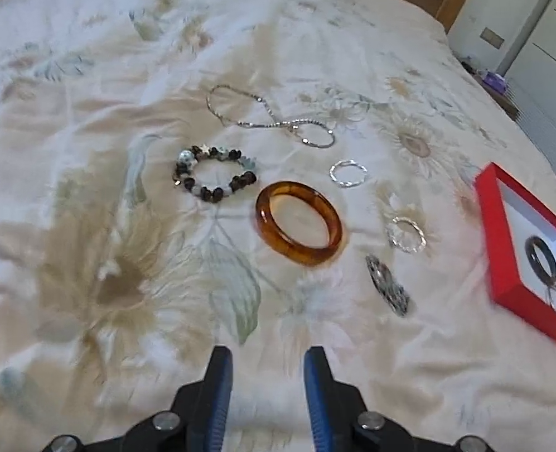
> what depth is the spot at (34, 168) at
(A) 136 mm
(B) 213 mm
(B) 213 mm
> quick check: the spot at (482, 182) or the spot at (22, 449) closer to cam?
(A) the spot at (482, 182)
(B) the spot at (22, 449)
(B) the spot at (22, 449)
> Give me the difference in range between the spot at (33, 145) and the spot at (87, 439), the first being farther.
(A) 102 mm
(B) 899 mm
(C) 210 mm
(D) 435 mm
(A) 102 mm
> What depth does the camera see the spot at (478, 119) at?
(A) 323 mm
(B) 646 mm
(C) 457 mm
(B) 646 mm
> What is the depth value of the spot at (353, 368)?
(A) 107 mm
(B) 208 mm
(B) 208 mm
